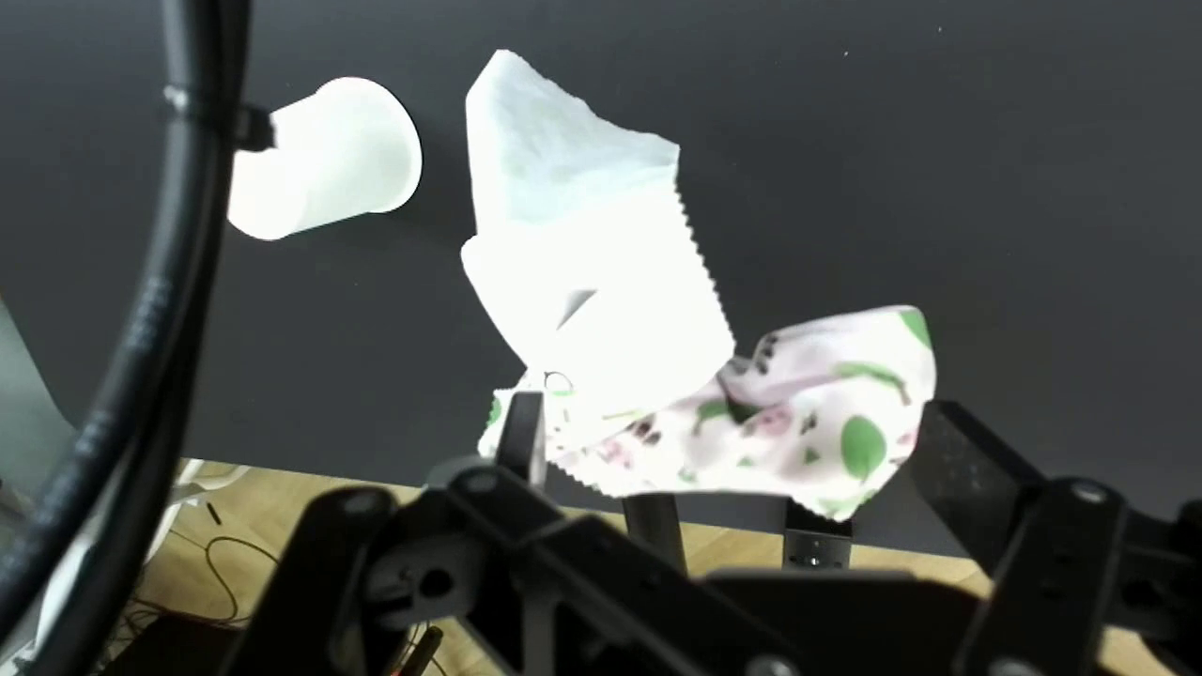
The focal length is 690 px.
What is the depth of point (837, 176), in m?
0.40
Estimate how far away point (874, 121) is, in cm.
38.4
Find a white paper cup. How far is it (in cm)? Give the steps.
Pixel: (340, 170)
Endpoints: (303, 99), (334, 221)
Apparent size = sqrt((334 - 303)^2 + (221 - 99)^2) = 126 px
Real size ≈ 8.0 cm
Distance from the camera = focal length * real size / apparent size = 690 * 8.0 / 126 = 43.8 cm
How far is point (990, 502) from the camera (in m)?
0.13
